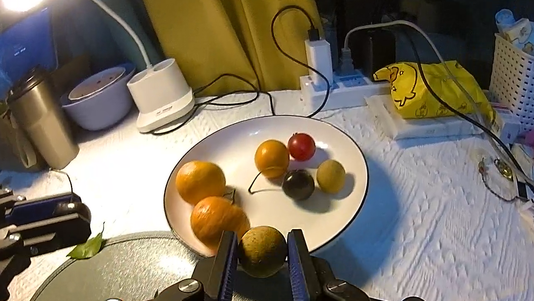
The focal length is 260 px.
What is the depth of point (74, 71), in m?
0.414
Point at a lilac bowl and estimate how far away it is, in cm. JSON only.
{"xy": [99, 102], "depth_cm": 35.2}
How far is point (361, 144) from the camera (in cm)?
26.6
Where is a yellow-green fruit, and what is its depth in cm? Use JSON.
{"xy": [331, 177], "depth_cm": 20.8}
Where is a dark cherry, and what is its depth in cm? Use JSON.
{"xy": [298, 185], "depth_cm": 20.4}
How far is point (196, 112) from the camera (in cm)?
39.3
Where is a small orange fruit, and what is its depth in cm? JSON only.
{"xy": [272, 155], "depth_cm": 22.8}
